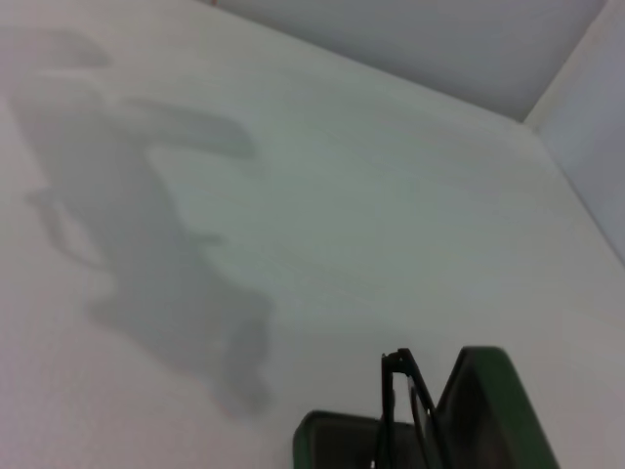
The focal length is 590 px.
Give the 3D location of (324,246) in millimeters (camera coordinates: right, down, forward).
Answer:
(4, 7, 392)

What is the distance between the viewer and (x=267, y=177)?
425mm

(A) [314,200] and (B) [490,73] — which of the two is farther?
(B) [490,73]

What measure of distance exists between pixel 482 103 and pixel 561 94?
8.7cm

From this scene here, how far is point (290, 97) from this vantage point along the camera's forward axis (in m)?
0.538

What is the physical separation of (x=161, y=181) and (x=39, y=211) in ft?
0.257

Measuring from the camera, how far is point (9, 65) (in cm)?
40.5

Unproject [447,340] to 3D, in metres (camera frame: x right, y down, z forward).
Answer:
(0.080, 0.065, 0.370)

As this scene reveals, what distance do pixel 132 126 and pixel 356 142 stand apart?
7.78 inches

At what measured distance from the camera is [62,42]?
456 millimetres

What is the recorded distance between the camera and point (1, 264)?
11.29 inches

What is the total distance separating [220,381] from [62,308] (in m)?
0.082

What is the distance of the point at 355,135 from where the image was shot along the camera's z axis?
1.741 feet

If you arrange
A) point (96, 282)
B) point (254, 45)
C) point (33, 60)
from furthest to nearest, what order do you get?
1. point (254, 45)
2. point (33, 60)
3. point (96, 282)

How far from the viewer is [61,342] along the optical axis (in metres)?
0.270

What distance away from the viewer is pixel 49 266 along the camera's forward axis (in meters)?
0.297
